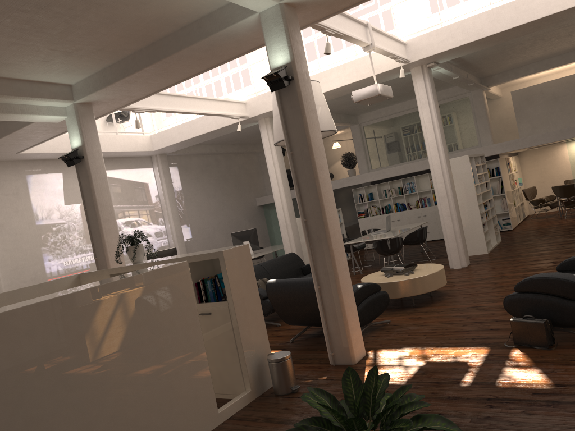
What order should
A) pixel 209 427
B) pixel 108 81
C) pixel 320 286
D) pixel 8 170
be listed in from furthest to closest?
pixel 8 170, pixel 108 81, pixel 320 286, pixel 209 427

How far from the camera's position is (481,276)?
34.9 feet

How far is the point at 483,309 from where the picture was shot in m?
8.16

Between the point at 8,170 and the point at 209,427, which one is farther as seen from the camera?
the point at 8,170

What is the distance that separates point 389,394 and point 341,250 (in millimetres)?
2788

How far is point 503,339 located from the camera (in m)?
6.59

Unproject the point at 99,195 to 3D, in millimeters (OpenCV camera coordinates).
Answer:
(-3560, -378, 9438)

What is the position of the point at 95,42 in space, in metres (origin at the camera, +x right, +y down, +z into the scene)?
(-2.93, -2.63, 7.59)

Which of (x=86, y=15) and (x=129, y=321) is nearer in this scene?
(x=129, y=321)

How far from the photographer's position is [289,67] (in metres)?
6.74

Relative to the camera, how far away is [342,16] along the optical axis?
28.8 feet

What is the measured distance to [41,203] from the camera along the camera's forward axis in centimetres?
1384

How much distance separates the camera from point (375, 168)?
65.4ft

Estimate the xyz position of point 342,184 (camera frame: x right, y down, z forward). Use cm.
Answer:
(218, -123, 1962)

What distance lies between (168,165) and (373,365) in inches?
500

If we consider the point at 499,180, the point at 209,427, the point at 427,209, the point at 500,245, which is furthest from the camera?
the point at 427,209

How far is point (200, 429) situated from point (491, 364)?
3.42m

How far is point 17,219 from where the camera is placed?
1322 centimetres

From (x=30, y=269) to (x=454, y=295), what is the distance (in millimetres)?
10744

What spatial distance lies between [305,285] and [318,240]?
1212mm

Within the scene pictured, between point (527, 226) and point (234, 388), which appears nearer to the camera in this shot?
point (234, 388)

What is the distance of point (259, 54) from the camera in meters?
14.9

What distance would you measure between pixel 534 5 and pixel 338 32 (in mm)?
4489
